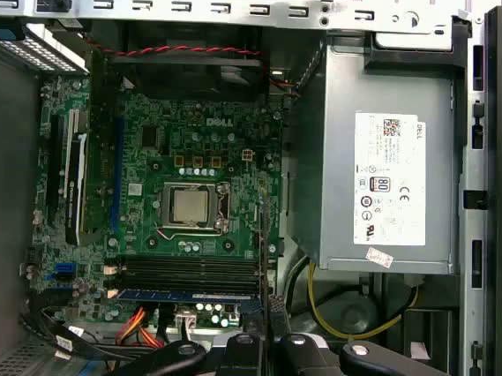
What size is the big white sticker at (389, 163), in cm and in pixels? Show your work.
True size ≈ 7.7 cm
Endpoints: (389, 114), (389, 244)
Size in pixels = 244 − 114 = 130 px
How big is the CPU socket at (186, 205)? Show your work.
True size ≈ 6.4 cm
Endpoints: (162, 205), (228, 207)
Size in pixels = √((228 − 162)² + (207 − 205)²) = 66 px
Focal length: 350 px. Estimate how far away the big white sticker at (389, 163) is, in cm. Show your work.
Distance from the camera = focal length × true size ÷ size in pixels = 350 × 7.7 ÷ 130 = 20.7 cm
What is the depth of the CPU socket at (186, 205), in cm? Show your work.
Distance from the camera = focal length × true size ÷ size in pixels = 350 × 6.4 ÷ 66 = 33.9 cm
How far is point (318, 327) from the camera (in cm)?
34.7
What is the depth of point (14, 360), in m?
0.301
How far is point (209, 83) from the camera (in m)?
0.263
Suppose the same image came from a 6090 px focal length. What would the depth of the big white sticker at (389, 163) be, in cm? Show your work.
Distance from the camera = focal length × true size ÷ size in pixels = 6090 × 7.7 ÷ 130 = 360.7 cm
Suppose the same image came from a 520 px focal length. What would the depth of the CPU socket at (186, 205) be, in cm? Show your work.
Distance from the camera = focal length × true size ÷ size in pixels = 520 × 6.4 ÷ 66 = 50.4 cm
